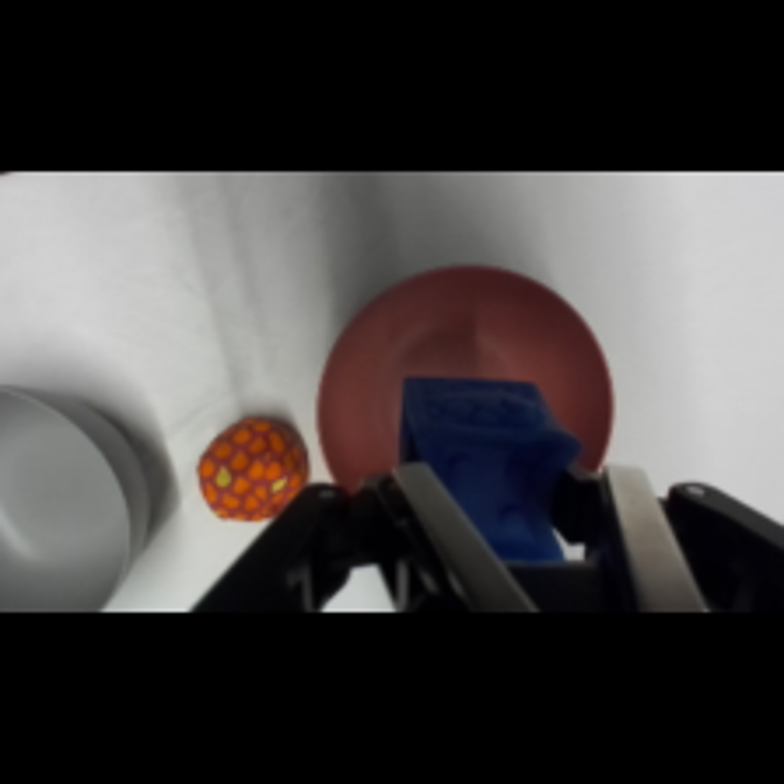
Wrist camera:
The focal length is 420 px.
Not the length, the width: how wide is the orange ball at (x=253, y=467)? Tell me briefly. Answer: roughly 65 millimeters
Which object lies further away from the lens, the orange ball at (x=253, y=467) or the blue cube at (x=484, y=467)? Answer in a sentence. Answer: The farther one is the orange ball.
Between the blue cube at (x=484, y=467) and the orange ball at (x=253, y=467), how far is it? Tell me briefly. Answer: Straight line: 171 millimeters.
